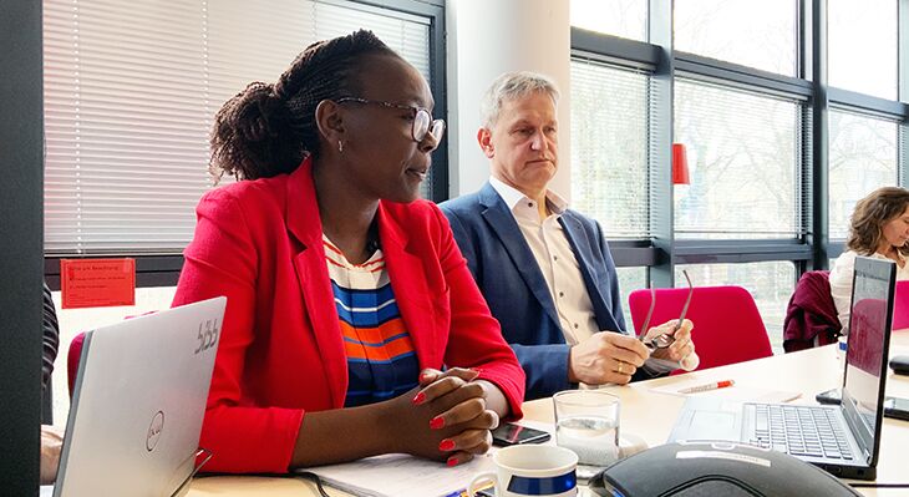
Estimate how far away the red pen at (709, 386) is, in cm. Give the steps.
Edges: (679, 392), (734, 382)
Physical size parallel to the image plane ≈ 13.5 cm
Size in pixels = sqrt((734 - 679)^2 + (392 - 382)^2) = 56 px
Focal length ≈ 690 px
Distance from the camera = focal length * physical size / size in pixels = 690 * 13.5 / 56 = 166.3 cm
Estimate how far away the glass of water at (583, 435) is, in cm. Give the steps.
Edges: (580, 389), (580, 477)
Physical size parallel to the image plane ≈ 13.5 cm
Size in pixels = 477 - 389 = 88 px
Distance from the camera = focal length * physical size / size in pixels = 690 * 13.5 / 88 = 105.9 cm
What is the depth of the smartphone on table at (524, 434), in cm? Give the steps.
Edges: (492, 438), (549, 433)
Physical size parallel to the image plane ≈ 9.9 cm
Size in pixels = sqrt((549 - 492)^2 + (438 - 433)^2) = 57 px
Distance from the camera = focal length * physical size / size in pixels = 690 * 9.9 / 57 = 119.8 cm
